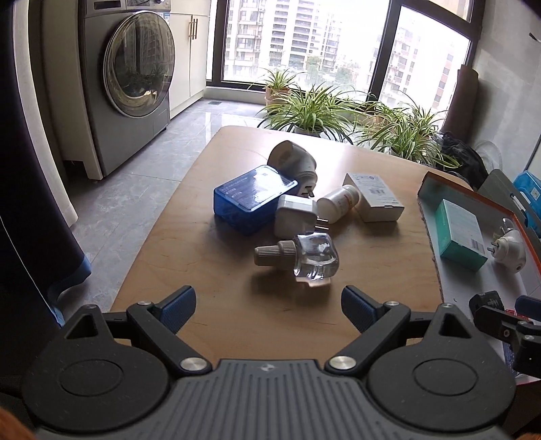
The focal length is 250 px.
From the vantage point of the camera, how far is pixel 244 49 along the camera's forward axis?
1.493 m

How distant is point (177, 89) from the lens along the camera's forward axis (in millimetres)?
1248

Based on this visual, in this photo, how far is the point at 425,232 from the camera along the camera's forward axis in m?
0.301

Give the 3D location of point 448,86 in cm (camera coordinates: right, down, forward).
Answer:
(137.8, -111.9, 132.7)

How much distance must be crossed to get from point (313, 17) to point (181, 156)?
1.347 metres

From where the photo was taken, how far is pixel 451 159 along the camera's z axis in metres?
1.041

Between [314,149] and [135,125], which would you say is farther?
[135,125]

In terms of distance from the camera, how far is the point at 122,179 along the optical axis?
90.1 centimetres

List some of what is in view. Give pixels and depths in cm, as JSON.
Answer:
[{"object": "white pill bottle", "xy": [339, 203], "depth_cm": 27.1}, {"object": "blue box", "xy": [252, 198], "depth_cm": 25.3}, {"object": "white plug adapter", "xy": [294, 216], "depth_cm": 23.9}, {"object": "beige cap", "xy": [276, 254], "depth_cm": 21.6}, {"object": "white carton", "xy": [375, 196], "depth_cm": 29.8}, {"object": "wooden table", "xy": [203, 270], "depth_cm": 22.5}]

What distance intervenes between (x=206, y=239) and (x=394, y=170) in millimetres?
357

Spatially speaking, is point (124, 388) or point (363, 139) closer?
point (124, 388)

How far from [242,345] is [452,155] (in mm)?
1491

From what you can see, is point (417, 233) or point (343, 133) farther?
point (343, 133)

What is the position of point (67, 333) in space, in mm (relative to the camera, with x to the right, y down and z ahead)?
(-70, 35, 61)

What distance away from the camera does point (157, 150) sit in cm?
108.4

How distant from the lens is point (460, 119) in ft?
3.973

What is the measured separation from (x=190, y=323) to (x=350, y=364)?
158 mm

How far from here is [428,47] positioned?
118.8cm
